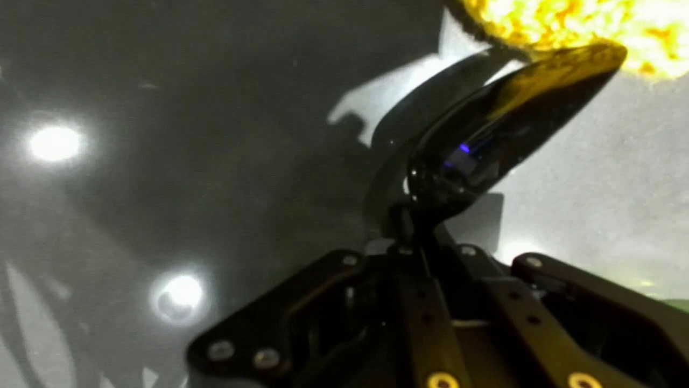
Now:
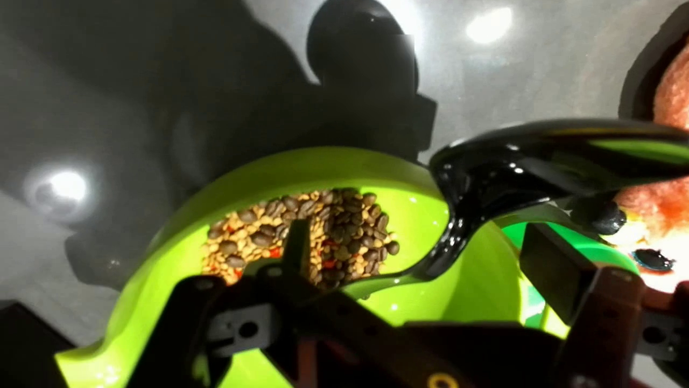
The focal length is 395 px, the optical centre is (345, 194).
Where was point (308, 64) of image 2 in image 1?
hidden
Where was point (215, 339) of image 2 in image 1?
on the gripper
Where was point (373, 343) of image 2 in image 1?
on the gripper
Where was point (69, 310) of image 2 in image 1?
out of view
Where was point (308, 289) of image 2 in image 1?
on the gripper
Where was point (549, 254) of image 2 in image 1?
on the gripper
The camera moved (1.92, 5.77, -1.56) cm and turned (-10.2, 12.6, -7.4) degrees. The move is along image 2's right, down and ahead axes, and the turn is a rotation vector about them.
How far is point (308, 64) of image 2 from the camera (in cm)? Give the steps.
In image 1: hidden, so can't triangulate
Depth by eye ≈ 19.9 cm
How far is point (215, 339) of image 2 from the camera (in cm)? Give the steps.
In image 1: it moves with the camera, so can't triangulate
Depth by eye ≈ 10.2 cm
